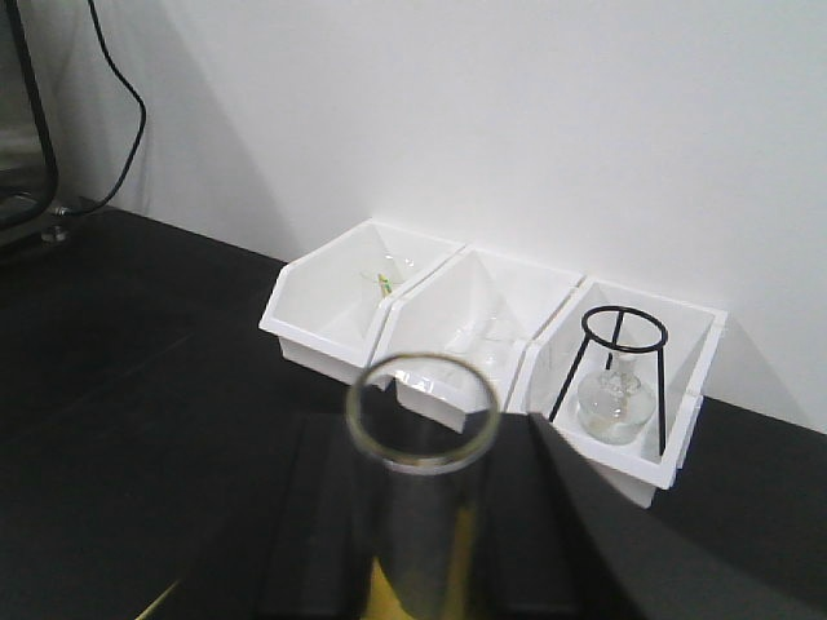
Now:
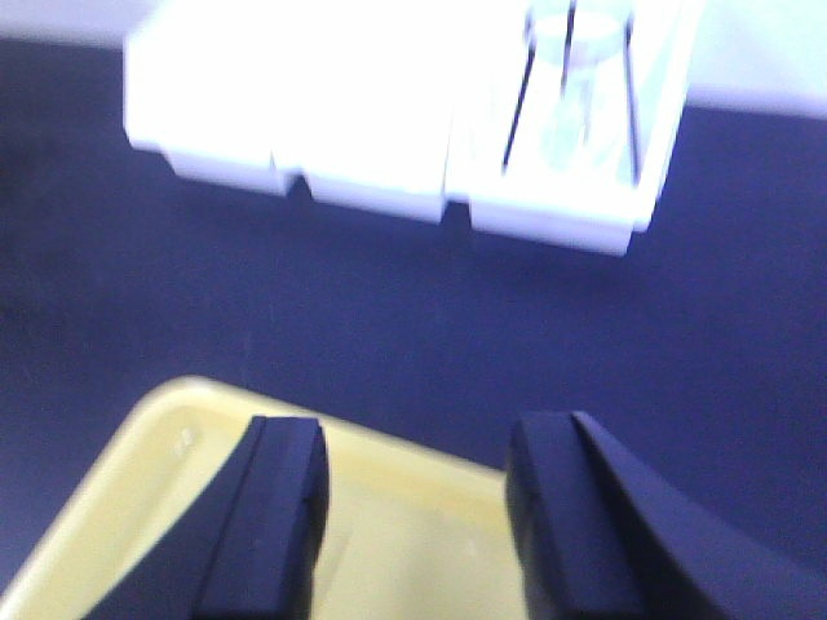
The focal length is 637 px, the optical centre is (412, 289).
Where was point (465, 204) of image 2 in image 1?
hidden
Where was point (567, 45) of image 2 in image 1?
[617, 339]
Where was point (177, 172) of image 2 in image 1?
[285, 353]
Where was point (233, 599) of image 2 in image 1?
on the gripper
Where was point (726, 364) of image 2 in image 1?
out of view
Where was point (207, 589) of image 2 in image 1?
on the gripper
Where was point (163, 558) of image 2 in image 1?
on the gripper
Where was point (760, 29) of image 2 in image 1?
[772, 363]
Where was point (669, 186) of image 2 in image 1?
[687, 471]
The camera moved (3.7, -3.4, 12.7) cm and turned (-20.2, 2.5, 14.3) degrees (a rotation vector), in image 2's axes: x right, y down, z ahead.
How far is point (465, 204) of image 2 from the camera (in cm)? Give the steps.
Match in image 1: hidden, so can't triangulate
Estimated depth: about 58.1 cm
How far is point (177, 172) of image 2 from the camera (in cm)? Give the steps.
Match in image 1: (285, 353)
Lens distortion: small
Without the rotation = (285, 353) rotated by (20.2, -2.5, -14.3) degrees = (245, 161)
Disparity in x = 245 - 177 = 68 px
Pixels from centre = 245 - 412 = -167 px
Depth = (focal length * move right - pixels from centre * move ahead) / disparity = (637 * 3.7 - (-167) * 12.7) / 68 = (2356.9 - (-2120.9)) / 68 = 4477.8 / 68 = 65.9 cm
